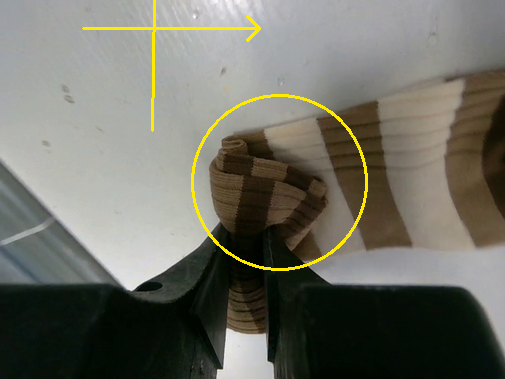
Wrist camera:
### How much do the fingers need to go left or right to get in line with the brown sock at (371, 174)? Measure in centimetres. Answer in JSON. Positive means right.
{"right_cm": 5.4}

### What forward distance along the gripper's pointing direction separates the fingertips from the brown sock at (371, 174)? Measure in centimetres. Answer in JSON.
{"result_cm": 0.9}

